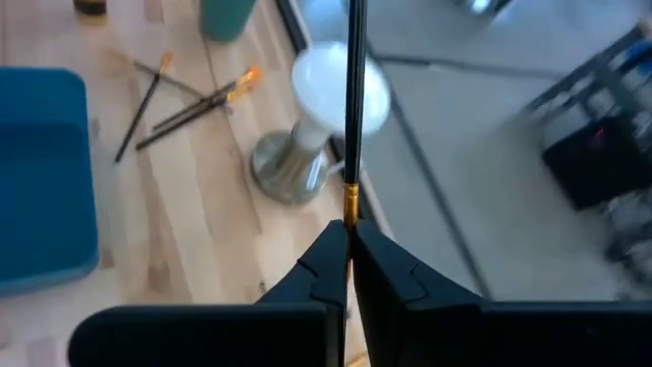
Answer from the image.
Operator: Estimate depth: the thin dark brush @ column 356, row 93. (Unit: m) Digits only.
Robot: 0.095
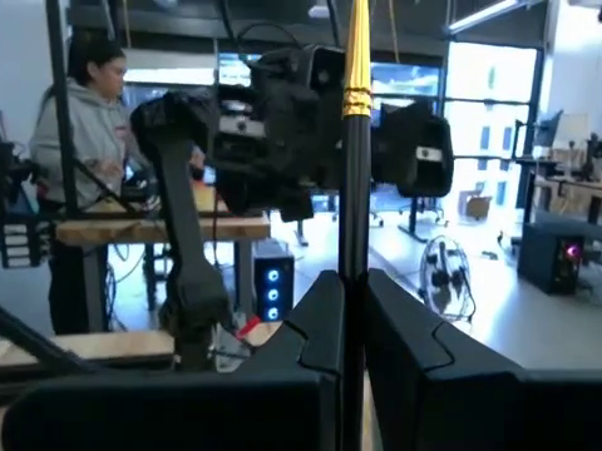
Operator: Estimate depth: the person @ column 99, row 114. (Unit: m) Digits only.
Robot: 1.744
